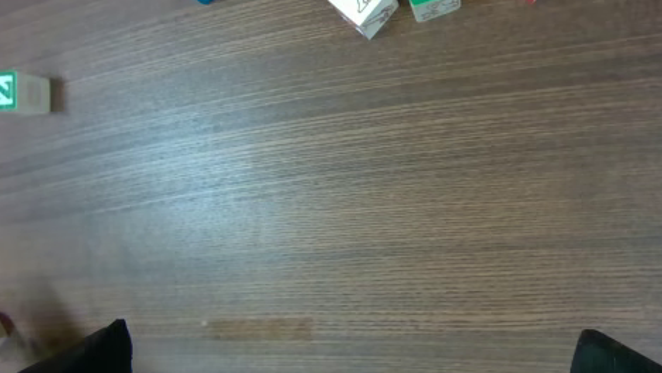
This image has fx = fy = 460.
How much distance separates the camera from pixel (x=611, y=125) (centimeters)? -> 26.6 cm
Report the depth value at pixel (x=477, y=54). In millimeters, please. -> 288 mm
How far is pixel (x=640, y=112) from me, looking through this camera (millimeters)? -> 261 mm
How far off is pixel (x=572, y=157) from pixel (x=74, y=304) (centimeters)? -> 39.4 cm
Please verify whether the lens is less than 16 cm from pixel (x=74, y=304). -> nope
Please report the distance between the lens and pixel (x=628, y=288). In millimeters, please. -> 264 mm
